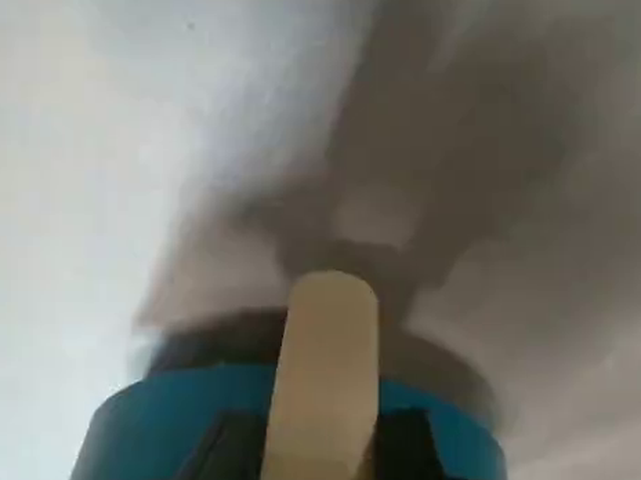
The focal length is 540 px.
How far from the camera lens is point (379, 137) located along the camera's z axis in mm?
178

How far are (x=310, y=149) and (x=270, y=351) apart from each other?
125 millimetres

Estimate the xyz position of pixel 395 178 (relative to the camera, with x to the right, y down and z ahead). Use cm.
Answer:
(2.7, -2.2, 18.9)

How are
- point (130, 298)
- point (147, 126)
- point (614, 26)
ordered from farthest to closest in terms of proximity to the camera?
1. point (130, 298)
2. point (147, 126)
3. point (614, 26)

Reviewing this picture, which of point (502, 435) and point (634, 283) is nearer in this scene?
point (634, 283)

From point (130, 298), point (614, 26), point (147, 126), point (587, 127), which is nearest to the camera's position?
point (614, 26)

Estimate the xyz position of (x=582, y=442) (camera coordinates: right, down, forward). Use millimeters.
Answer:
(156, 120, 302)

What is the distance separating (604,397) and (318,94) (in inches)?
8.67

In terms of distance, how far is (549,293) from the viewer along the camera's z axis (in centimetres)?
21.9

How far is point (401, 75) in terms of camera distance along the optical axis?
0.162 meters

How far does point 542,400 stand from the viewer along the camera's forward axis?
0.276 meters

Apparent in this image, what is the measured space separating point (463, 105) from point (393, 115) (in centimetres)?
2.2

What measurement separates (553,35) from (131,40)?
0.123m

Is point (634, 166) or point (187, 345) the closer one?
point (634, 166)

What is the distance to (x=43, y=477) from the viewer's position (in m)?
0.429

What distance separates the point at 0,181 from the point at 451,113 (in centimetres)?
17.1

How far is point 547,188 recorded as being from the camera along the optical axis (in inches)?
7.19

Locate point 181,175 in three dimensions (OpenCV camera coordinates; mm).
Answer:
(-50, -23, 200)

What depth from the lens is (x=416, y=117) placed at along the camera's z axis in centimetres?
17.1

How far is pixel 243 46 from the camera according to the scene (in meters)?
0.162

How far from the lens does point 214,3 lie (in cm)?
15.5

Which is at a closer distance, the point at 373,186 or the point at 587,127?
the point at 587,127

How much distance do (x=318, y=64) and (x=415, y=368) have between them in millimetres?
166
